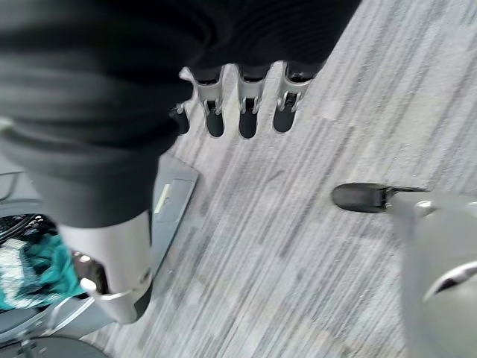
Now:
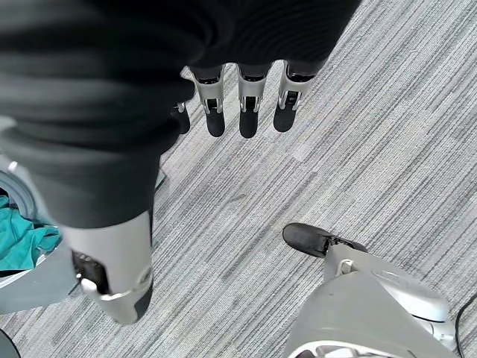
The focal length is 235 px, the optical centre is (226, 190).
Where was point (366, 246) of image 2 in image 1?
[427, 188]
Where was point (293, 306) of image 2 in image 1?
[360, 267]
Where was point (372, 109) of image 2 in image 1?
[399, 42]
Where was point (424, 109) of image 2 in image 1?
[458, 24]
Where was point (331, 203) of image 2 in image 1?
[377, 154]
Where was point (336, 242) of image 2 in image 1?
[395, 192]
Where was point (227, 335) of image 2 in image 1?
[299, 308]
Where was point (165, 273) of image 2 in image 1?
[224, 263]
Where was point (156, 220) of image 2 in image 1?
[202, 216]
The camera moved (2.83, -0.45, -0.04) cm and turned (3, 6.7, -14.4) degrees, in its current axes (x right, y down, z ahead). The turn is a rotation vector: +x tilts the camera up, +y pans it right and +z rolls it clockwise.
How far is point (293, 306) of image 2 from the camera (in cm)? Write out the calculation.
Match in image 1: (360, 267)
Lens distortion: small
With the camera's turn undone = (360, 267) rotated by (-3, -6.7, 14.4) degrees = (305, 303)
Shift in x = 305 − 293 = 12 px
Pixels from centre = 305 − 226 = 79 px
Depth = (focal length × move right − pixels from centre × move ahead) ÷ shift = (235 × 2.83 − 79 × (-0.04)) ÷ 12 = (665.05 − (-3.16)) ÷ 12 = 668.21 ÷ 12 = 55.7 cm
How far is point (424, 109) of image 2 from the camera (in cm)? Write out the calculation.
Match in image 1: (458, 24)
Lens distortion: too large to triangulate
Depth by eye ≈ 53.2 cm
